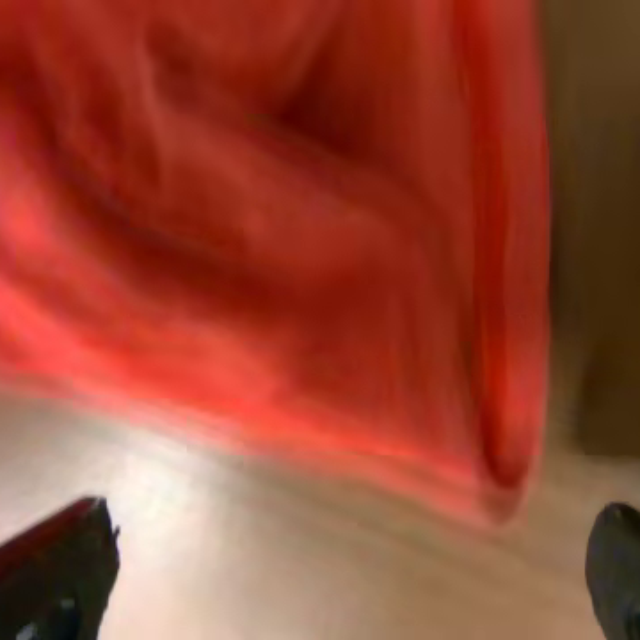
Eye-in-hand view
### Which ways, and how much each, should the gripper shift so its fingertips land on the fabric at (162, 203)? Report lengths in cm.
5 cm left, 4 cm up, 7 cm forward.

